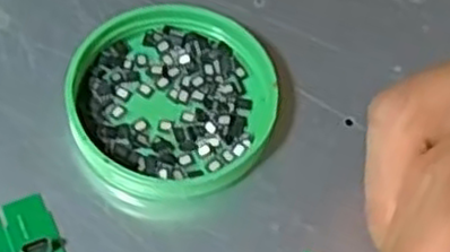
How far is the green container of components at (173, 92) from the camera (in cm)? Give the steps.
Endpoints: (64, 103), (280, 103)
Real span ~ 6.8 cm
Span in the image = 280 - 64 = 216 px
Focal length ~ 800 px
Distance = focal length * real span / span in the image = 800 * 6.8 / 216 = 25.2 cm
